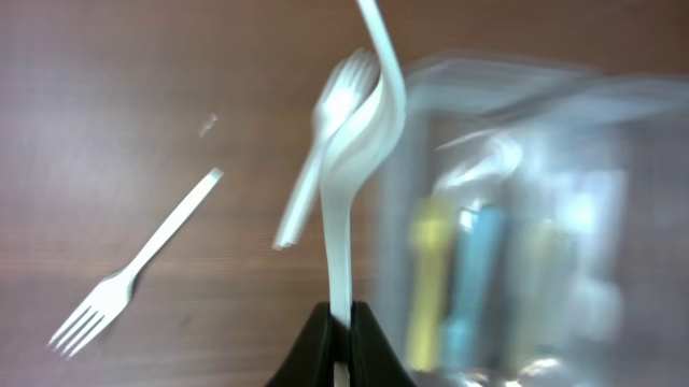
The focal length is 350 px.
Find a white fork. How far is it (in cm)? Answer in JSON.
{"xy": [106, 301], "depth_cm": 26.6}
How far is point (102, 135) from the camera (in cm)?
26.0
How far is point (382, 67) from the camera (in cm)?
29.5
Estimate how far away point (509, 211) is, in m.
0.319
